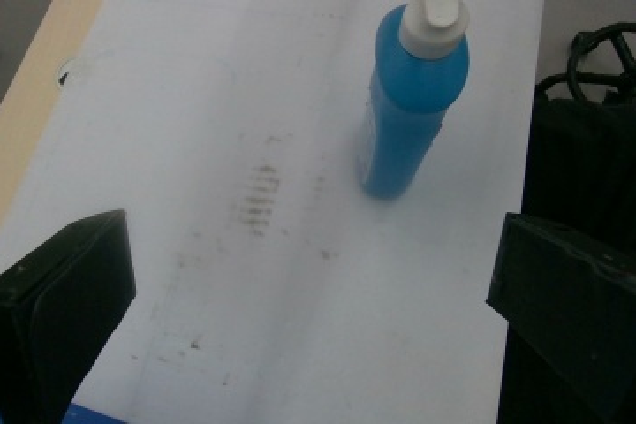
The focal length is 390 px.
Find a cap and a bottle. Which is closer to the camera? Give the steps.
Cap: pixel (435, 18), depth ≈ 18.5 cm
Bottle: pixel (421, 68), depth ≈ 21.0 cm
Compare the depths: 18.5 < 21.0
Answer: cap
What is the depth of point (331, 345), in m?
0.333
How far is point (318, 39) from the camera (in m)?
0.424
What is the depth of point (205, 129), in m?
0.409
